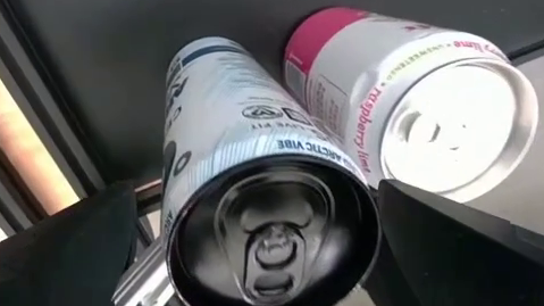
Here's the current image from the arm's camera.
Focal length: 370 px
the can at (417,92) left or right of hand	right
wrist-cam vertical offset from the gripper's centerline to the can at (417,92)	up 3 centimeters
